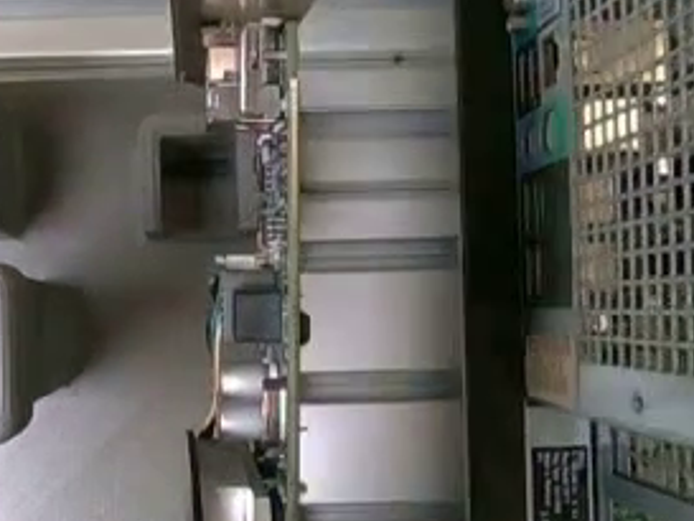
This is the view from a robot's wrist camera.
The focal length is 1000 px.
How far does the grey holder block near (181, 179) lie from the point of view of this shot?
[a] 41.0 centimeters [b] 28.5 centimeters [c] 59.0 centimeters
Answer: [b]
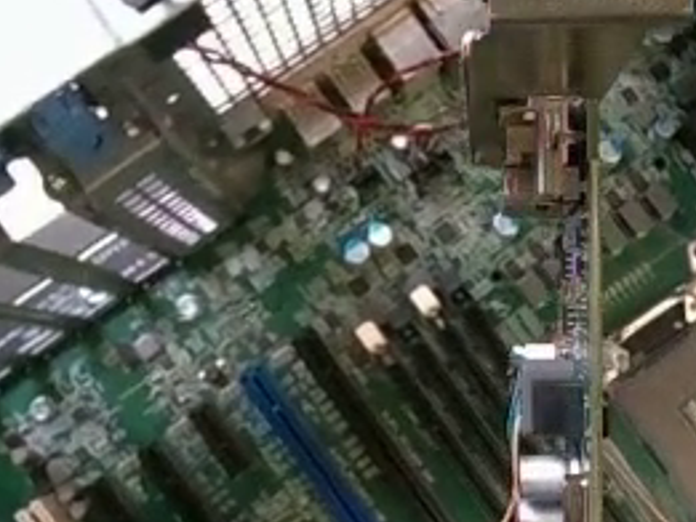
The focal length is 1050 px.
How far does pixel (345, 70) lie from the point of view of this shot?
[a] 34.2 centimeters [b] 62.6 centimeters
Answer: [a]
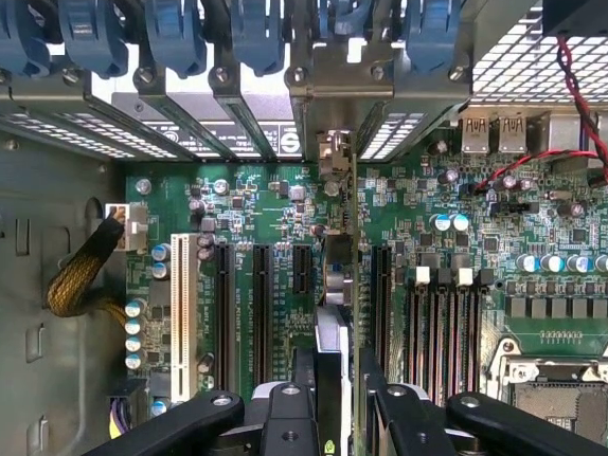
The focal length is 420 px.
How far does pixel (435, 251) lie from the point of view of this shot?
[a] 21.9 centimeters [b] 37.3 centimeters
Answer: [a]
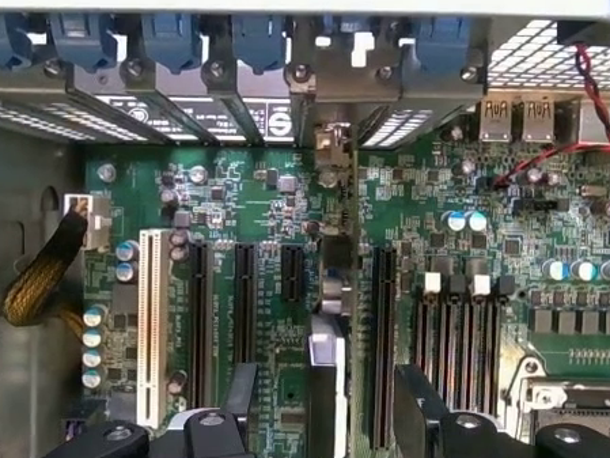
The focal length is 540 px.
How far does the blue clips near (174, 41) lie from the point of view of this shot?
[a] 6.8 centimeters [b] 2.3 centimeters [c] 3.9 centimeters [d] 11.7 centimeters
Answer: [d]
